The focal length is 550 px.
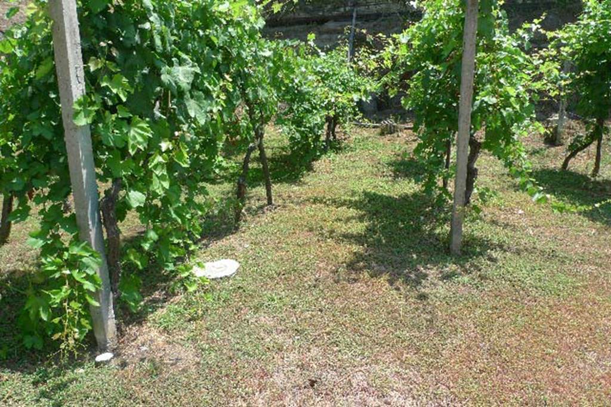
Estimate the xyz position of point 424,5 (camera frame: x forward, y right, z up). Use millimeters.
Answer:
(5625, 1212, 2016)

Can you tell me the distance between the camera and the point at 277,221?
5934mm

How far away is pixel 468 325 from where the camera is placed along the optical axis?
385 centimetres

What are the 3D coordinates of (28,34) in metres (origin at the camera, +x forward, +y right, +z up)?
(3.37, -1.69, 1.03)

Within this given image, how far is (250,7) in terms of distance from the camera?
15.0 feet

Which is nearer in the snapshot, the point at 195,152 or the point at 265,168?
the point at 195,152

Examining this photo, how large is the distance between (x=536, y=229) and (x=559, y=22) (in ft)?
33.5

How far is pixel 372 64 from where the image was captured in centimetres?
786

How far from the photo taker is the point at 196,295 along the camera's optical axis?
4.29 m

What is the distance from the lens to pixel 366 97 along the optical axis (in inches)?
362

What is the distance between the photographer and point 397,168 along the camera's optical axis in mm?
8227

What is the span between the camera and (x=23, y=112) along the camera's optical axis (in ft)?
11.5

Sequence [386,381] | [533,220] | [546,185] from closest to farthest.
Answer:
[386,381] → [533,220] → [546,185]

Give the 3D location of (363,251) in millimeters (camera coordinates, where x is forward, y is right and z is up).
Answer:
(5051, 532, -442)

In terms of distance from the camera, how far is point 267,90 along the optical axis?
5.36 metres

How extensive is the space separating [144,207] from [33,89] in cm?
98

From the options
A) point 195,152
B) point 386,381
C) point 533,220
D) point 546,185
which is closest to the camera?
point 386,381

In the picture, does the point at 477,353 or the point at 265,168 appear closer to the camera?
the point at 477,353

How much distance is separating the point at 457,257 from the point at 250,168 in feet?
15.1

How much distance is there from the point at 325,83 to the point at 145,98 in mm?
5714

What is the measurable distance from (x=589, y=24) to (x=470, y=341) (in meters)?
5.32

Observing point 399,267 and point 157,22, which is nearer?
point 157,22

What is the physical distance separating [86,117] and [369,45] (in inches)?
489
